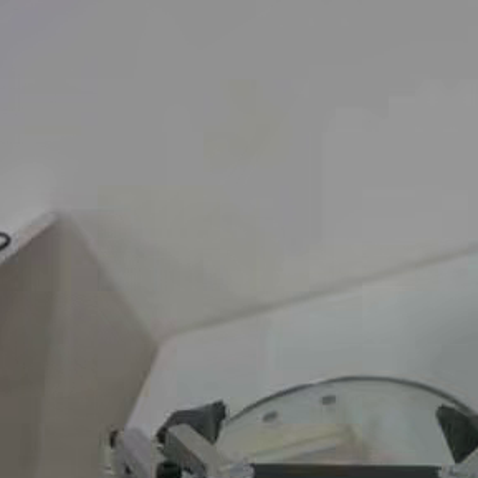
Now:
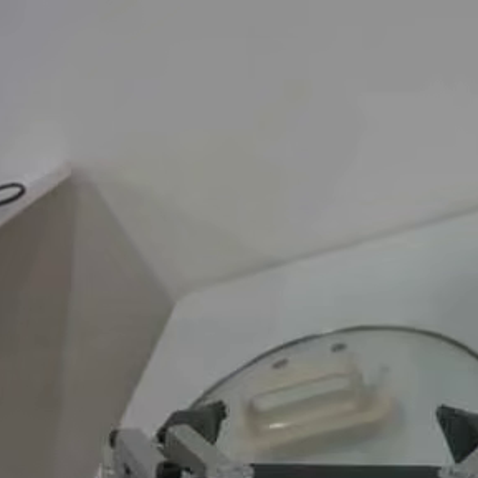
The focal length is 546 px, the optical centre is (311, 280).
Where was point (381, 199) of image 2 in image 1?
[366, 245]
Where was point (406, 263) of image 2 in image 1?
[391, 310]
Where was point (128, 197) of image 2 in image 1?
[112, 243]
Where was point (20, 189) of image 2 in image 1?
[5, 239]
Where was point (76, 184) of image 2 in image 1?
[60, 229]
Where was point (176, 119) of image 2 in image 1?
[162, 167]
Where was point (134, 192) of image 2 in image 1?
[119, 238]
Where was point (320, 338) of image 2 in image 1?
[309, 388]
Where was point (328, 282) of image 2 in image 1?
[314, 328]
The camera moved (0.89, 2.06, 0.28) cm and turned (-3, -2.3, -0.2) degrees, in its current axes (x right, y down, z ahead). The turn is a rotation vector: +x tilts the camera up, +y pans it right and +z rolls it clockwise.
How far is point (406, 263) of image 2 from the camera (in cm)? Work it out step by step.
Match in image 1: (391, 310)
Lens distortion: small
Without the rotation = (391, 310) rotated by (3, 2.3, 0.2) degrees = (413, 282)
Disparity in y = 282 - 263 = 19 px
Pixels from centre = 282 - 280 = 2 px
Depth = (focal length * move down - pixels from centre * move ahead) / disparity = (546 * 2.06 - 2 * 0.28) / 19 = (1124.76 - 0.56) / 19 = 1124.2 / 19 = 59.2 cm
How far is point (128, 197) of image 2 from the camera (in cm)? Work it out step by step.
Match in image 1: (112, 243)
Lens distortion: small
Without the rotation = (112, 243) rotated by (3, 2.3, 0.2) degrees = (136, 214)
Disparity in y = 214 - 197 = 17 px
Pixels from centre = 214 - 280 = -66 px
Depth = (focal length * move down - pixels from centre * move ahead) / disparity = (546 * 2.06 - (-66) * 0.28) / 17 = (1124.76 - (-18.48)) / 17 = 1143.24 / 17 = 67.2 cm
